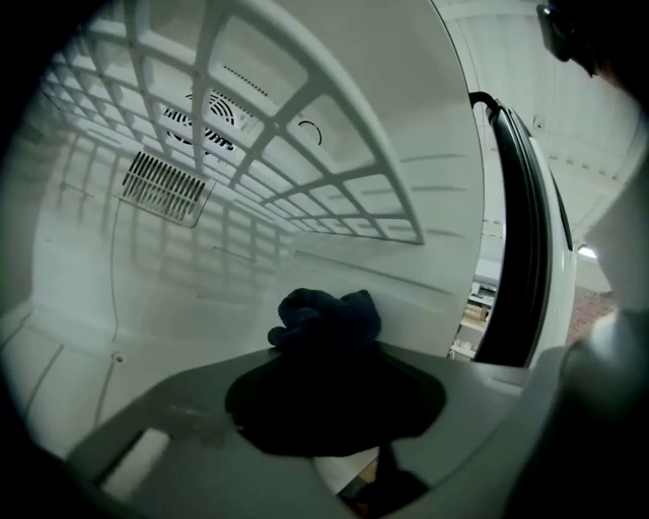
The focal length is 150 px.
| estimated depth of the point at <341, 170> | 6.2cm |
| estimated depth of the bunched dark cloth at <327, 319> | 8.7cm |
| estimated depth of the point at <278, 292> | 19.6cm |
